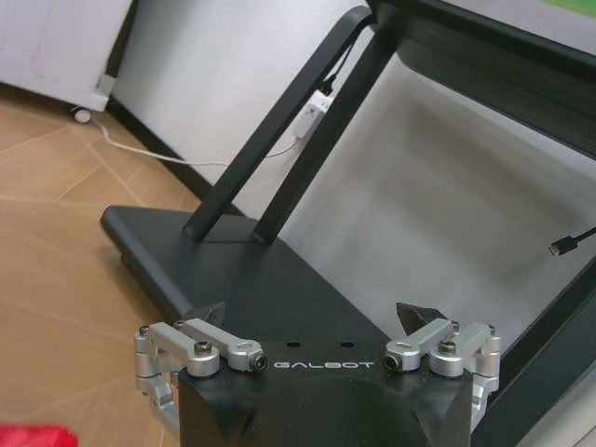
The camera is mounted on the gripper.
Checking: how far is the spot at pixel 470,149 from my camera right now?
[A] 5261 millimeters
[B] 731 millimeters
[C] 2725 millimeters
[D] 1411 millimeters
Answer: B
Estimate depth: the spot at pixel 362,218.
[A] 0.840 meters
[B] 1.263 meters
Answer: A
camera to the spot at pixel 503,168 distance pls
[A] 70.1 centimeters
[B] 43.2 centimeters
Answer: A
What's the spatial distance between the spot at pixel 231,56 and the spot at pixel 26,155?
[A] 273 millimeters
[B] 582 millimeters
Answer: B
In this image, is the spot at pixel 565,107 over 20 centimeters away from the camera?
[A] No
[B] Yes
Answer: B
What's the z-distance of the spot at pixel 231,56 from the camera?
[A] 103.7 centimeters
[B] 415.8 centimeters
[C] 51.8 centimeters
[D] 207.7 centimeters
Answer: A
